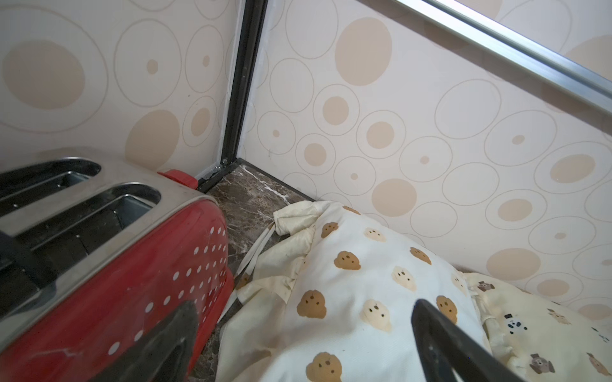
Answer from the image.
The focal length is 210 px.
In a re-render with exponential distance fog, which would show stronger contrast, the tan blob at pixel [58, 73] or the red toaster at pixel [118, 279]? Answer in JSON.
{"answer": "the red toaster"}
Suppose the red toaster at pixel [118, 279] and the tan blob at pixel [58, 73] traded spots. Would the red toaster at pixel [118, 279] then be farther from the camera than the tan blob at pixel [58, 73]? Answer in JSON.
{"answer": "yes"}
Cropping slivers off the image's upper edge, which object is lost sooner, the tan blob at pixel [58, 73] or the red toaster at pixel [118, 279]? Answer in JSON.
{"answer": "the tan blob"}
